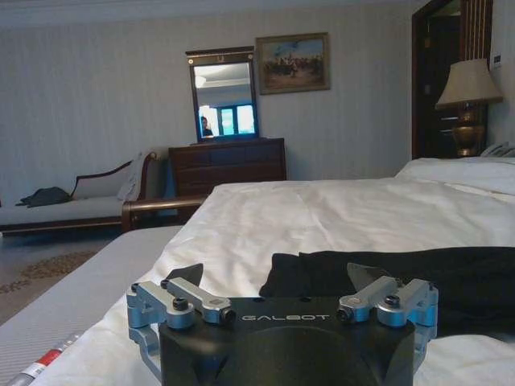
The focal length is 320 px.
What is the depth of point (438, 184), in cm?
119.1
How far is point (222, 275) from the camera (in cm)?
57.2
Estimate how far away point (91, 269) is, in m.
1.16
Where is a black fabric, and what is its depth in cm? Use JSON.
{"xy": [49, 196], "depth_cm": 331.8}
